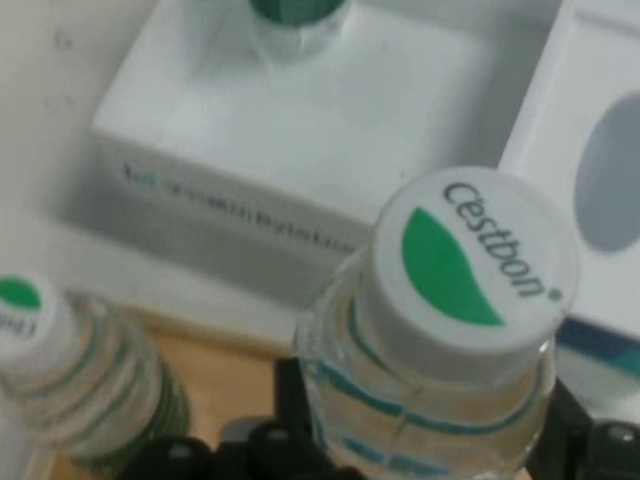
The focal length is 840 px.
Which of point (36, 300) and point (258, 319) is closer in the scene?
point (36, 300)

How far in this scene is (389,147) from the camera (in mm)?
477

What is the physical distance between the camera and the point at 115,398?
0.961 feet

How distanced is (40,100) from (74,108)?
0.02 metres

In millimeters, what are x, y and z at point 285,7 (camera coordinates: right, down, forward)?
(-19, -125, 452)

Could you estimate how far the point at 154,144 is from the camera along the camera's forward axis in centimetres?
39.9

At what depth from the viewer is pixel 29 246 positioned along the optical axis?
0.46m

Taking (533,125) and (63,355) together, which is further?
(533,125)

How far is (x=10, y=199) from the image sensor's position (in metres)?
0.47

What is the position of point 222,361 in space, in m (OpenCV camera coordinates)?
(-0.050, 0.063, 0.429)

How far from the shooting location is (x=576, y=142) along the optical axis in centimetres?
39.8

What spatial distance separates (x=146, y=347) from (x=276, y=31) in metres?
0.23

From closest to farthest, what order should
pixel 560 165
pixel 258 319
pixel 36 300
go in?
pixel 36 300 → pixel 560 165 → pixel 258 319

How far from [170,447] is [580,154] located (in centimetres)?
31.0

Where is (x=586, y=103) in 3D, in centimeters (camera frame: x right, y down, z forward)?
(12.5, -6.4, 40.6)

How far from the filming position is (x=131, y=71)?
0.41 metres

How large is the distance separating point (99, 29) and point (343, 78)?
15.5cm

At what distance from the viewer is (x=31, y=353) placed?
248mm

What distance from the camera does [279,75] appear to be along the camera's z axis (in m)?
0.50

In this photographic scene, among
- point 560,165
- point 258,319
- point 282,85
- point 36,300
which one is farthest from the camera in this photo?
point 282,85

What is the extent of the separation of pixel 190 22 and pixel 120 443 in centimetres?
25.0

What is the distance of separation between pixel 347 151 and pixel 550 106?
0.385ft

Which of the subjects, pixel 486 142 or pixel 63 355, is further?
pixel 486 142
